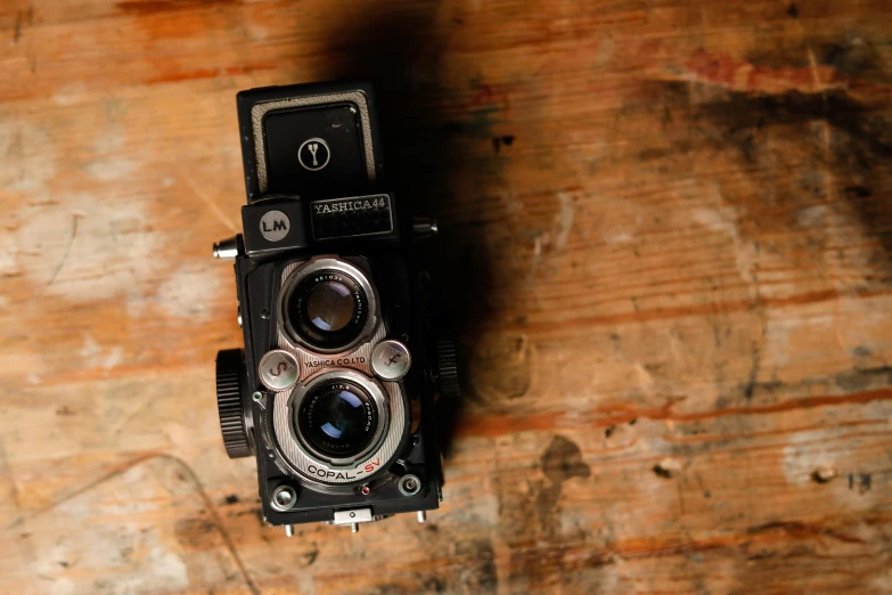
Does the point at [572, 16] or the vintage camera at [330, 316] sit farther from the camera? The point at [572, 16].
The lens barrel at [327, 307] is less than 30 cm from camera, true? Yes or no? No.
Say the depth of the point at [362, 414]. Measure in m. 0.352 m.
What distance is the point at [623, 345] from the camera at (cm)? 42.0 cm.
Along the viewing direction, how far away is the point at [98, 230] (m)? 0.424 m.
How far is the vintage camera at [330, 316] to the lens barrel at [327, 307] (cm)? 0.4 cm.
